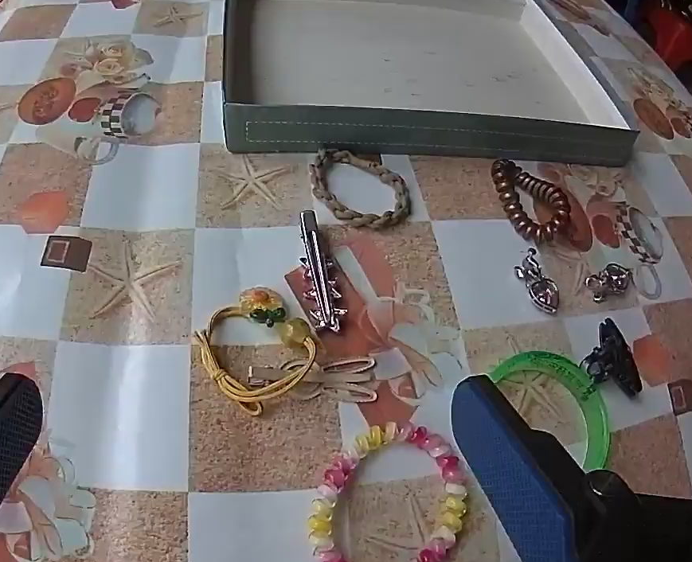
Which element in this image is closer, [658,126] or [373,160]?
[373,160]

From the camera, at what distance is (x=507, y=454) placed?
0.089m

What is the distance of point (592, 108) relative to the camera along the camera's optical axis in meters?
0.348

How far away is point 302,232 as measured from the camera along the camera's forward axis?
0.799 feet

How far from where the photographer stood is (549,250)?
0.273 metres

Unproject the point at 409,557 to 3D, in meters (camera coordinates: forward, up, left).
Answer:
(0.177, -0.112, -0.031)

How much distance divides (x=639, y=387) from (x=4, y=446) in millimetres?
264

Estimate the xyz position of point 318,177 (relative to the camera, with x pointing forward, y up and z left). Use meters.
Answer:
(0.266, 0.057, 0.015)

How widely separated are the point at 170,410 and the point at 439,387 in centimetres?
11.9

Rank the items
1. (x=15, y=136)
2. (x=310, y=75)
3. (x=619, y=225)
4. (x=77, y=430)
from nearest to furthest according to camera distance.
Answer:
(x=77, y=430) → (x=15, y=136) → (x=619, y=225) → (x=310, y=75)

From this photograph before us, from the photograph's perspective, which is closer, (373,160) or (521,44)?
(373,160)

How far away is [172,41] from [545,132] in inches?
11.18

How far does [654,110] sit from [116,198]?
1.526 feet

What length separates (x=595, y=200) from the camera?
0.303 m

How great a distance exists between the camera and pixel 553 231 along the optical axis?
26.3 centimetres

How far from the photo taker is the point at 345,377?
0.703 feet

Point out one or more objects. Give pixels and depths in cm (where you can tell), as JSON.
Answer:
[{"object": "green bangle", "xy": [577, 396]}, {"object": "yellow cord bracelet", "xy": [262, 353]}, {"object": "empty grey-green tray", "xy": [422, 138], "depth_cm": 28.5}, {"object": "silver hair clip", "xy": [318, 272], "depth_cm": 23.3}, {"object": "braided bracelet", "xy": [359, 189]}, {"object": "pink-yellow bead bracelet", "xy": [387, 503]}]

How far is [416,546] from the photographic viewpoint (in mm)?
180
